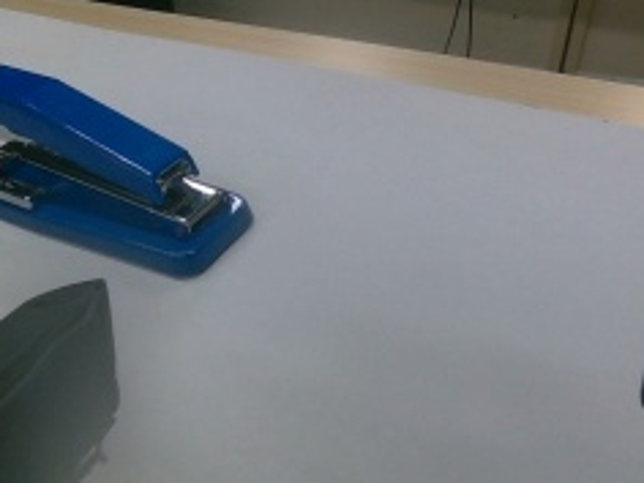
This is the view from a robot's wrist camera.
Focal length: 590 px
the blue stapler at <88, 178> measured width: 56 mm
